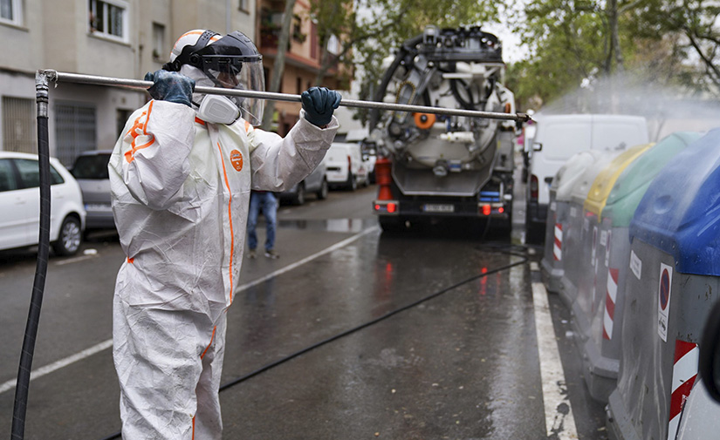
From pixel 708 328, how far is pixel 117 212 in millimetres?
2076

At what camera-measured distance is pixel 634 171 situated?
461cm

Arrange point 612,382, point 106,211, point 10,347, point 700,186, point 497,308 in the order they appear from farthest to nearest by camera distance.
point 106,211
point 497,308
point 10,347
point 612,382
point 700,186

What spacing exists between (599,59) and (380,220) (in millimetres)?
22639

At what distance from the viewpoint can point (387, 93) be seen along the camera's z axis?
12.3 meters

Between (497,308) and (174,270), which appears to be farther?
(497,308)

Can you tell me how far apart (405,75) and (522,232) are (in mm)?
3807

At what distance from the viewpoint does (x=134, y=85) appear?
2725 mm

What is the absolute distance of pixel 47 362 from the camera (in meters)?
5.39

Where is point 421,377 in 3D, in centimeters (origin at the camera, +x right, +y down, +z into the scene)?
(42, 108, 509)

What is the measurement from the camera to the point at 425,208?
12.4 m

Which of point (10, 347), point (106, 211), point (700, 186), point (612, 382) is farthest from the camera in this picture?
point (106, 211)

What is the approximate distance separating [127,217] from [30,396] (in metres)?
2.57

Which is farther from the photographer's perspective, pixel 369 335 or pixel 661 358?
pixel 369 335

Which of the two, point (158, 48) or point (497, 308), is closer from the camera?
point (497, 308)

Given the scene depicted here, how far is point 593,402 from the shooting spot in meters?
4.59

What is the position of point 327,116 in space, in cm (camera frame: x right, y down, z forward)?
(-13, -41, 293)

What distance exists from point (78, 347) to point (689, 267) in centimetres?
472

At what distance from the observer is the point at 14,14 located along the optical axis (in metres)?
16.6

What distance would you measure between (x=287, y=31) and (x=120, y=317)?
51.8 feet

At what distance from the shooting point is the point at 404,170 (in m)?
12.6

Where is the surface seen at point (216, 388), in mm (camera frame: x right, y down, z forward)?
(-590, 690, 3061)

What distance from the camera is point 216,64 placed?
2.99 meters
